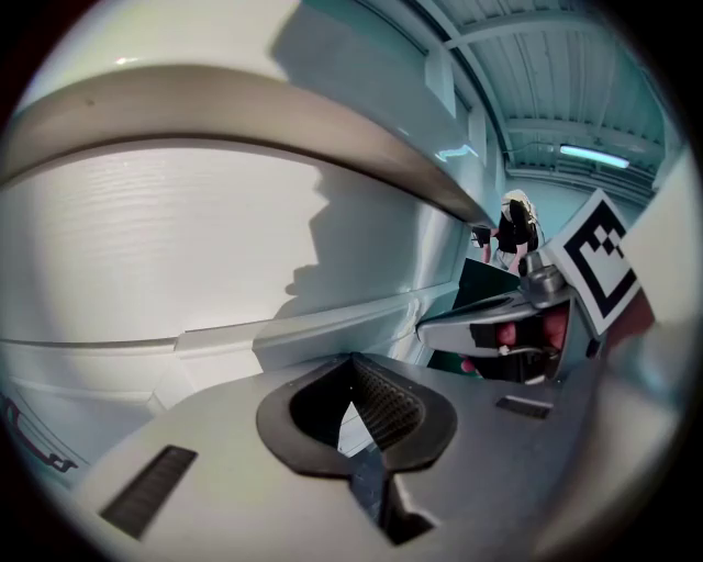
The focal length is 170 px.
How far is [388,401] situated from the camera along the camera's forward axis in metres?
0.072

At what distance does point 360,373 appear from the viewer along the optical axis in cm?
9.4

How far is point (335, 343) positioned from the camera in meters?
0.108

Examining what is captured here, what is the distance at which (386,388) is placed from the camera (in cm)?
7.5

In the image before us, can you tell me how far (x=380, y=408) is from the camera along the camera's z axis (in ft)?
0.251
